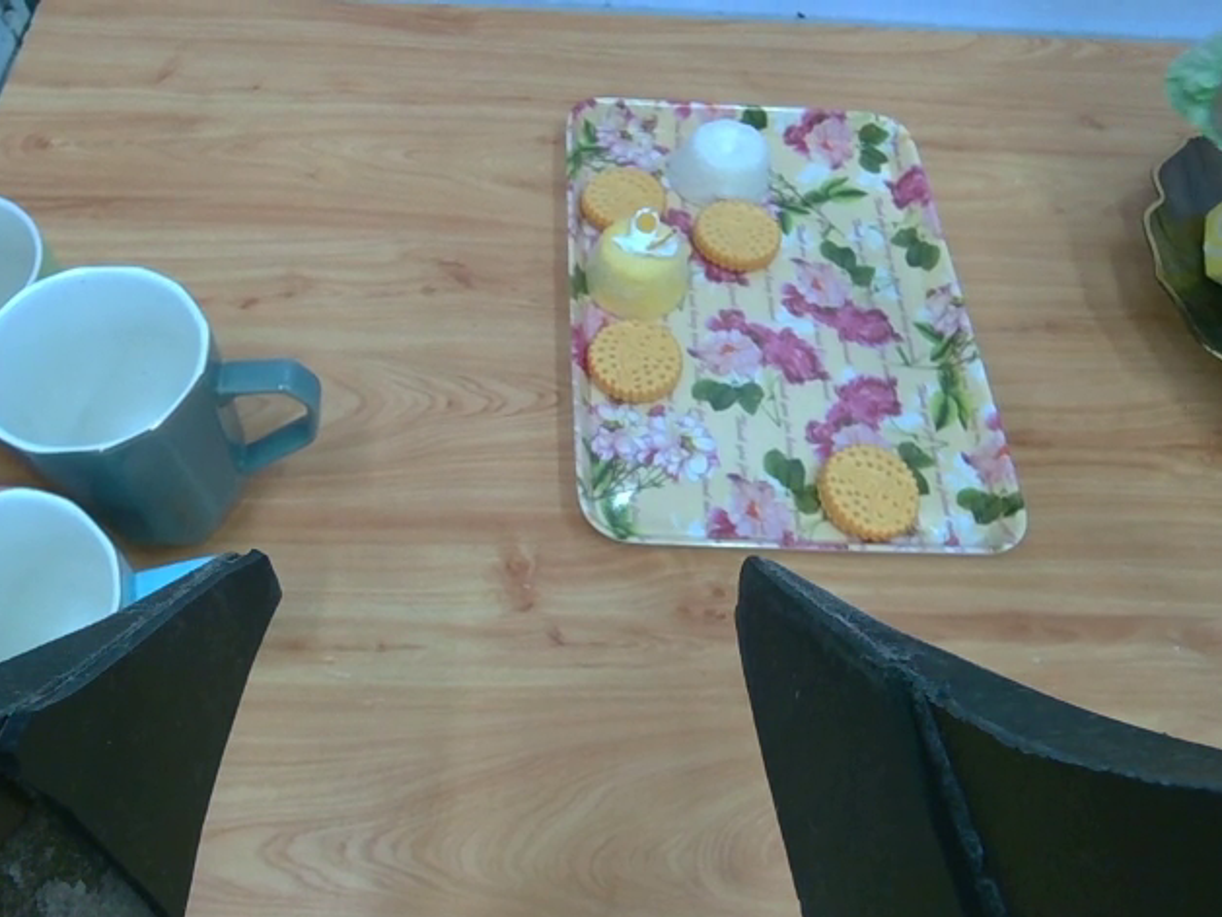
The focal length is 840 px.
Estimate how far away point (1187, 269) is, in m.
0.473
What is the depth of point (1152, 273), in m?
0.490
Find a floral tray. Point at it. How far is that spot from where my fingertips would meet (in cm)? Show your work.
Where the fingertips would meet: pixel (494, 574), depth ≈ 14.9 cm
Floral tray: pixel (827, 339), depth ≈ 44.9 cm
Ahead = object depth - fingertip depth = 44.9 - 14.9 = 30.0 cm
Right of the fingertips ≈ 17.6 cm
Down from the fingertips ≈ -9.0 cm
Total distance = √(ahead² + right² + down²) = √(30.0² + 17.6² + (-9.0)²) = 35.9 cm
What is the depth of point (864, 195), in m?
0.503
